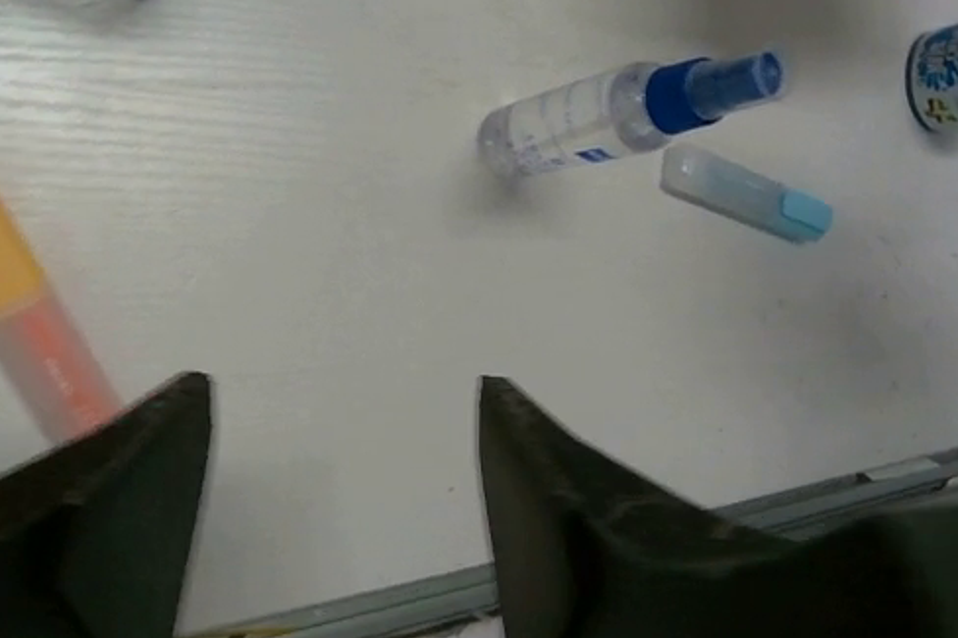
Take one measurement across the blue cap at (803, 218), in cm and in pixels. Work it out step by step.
True size ≈ 2.6 cm
Edges: (797, 242), (811, 195)
Size in the image = √((811 − 797)² + (242 − 195)²) = 49 px
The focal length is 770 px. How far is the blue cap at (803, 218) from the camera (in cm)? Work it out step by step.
Depth = focal length × true size / size in the image = 770 × 2.6 / 49 = 40.9 cm
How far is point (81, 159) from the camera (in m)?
0.26
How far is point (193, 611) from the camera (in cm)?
10.2
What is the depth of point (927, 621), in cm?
3.1
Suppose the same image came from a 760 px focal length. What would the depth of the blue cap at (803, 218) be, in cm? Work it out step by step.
Depth = focal length × true size / size in the image = 760 × 2.6 / 49 = 40.3 cm
